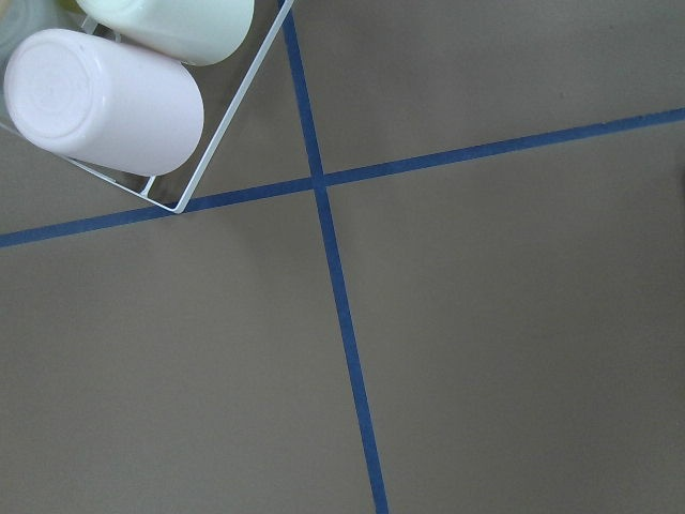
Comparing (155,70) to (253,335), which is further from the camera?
(253,335)

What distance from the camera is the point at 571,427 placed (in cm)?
39.0

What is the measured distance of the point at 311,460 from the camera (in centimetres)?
38.4

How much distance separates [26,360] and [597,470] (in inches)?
17.82

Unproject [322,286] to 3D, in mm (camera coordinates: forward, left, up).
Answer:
(391, 16, -21)

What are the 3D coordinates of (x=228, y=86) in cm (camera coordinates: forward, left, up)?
(39.4, 9.1, 13.8)

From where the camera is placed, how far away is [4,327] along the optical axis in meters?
0.384

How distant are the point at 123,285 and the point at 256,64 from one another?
0.203m

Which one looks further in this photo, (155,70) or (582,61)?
(582,61)

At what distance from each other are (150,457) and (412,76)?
1.189 ft

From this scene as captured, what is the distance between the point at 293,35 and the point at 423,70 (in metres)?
0.107

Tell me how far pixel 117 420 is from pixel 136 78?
10.31 inches

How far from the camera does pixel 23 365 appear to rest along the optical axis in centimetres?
38.3

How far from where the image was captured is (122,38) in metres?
0.266

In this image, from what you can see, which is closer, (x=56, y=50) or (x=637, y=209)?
(x=56, y=50)

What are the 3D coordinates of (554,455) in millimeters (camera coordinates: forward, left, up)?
(388, -166, -153)

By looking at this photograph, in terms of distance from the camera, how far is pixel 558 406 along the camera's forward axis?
15.36 inches

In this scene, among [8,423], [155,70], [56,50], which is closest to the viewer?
[56,50]

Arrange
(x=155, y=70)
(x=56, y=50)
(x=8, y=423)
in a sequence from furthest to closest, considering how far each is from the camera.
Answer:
1. (x=8, y=423)
2. (x=155, y=70)
3. (x=56, y=50)

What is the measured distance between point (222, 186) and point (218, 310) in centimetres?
9.7

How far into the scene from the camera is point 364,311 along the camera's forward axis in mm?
391

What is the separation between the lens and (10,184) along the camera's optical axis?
0.390 metres

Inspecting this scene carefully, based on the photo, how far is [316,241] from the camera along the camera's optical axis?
1.288 feet
